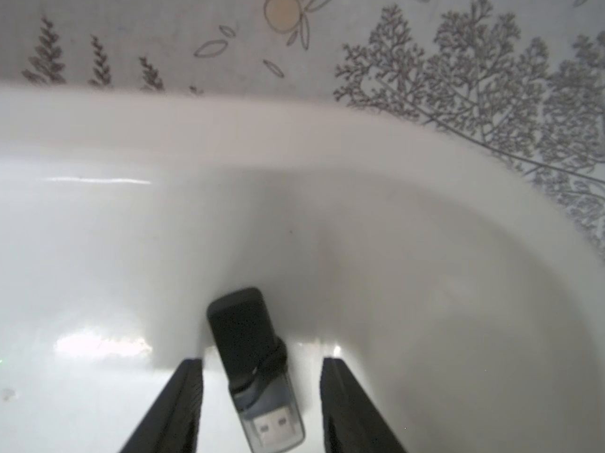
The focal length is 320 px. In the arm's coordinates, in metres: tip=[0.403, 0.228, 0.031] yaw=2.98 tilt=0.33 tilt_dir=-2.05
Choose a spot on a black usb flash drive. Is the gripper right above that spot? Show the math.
Black usb flash drive: pixel (251, 368)
Spot straight below the gripper: (263, 374)
Error right in the picture ≈ -0.003 m
Error up in the picture ≈ 0.002 m
Picture right, in the arm's axes = (cos(yaw), sin(yaw)) = (cos(2.98), sin(2.98)) = (-0.987, 0.161)
Picture up, in the arm's axes = (-sin(yaw), cos(yaw)) = (-0.161, -0.987)
Move = error right × picture right + error up × picture up = -0.003 × (-0.987, 0.161) + 0.002 × (-0.161, -0.987) = (0.003, -0.002) m
Target = tip + move = (0.403, 0.228) + (0.003, -0.002) = (0.406, 0.226) m
Length of the move = √(0.003² + (-0.002)²) = 0.004 m
Lined up (within 0.02 m)? 0.004 < 0.02, so yes
